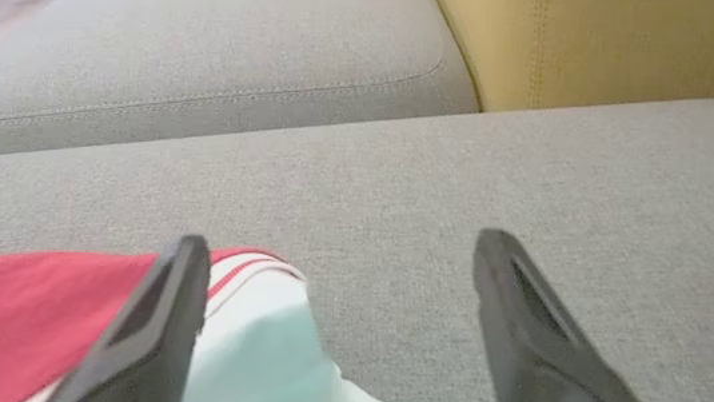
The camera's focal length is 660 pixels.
The spot at (461, 391) is how far from the camera, in inches? Answer in a sentence.
The image puts the spot at (461, 391) at a depth of 8.9 inches.
The spot at (573, 138) is how far from the camera, in inches? Answer in a sentence.
The image puts the spot at (573, 138) at a depth of 15.4 inches.
The spot at (575, 365) is how far from the camera, in inches? Answer in a sentence.
The image puts the spot at (575, 365) at a depth of 3.1 inches.
The spot at (393, 147) is how far from the camera, in inches? Answer in a sentence.
The image puts the spot at (393, 147) at a depth of 15.3 inches.
The spot at (442, 90) is how far from the camera, in inches? Answer in a sentence.
The image puts the spot at (442, 90) at a depth of 24.6 inches.
The spot at (421, 190) is how far from the camera, in inches? Answer in a sentence.
The image puts the spot at (421, 190) at a depth of 13.4 inches.
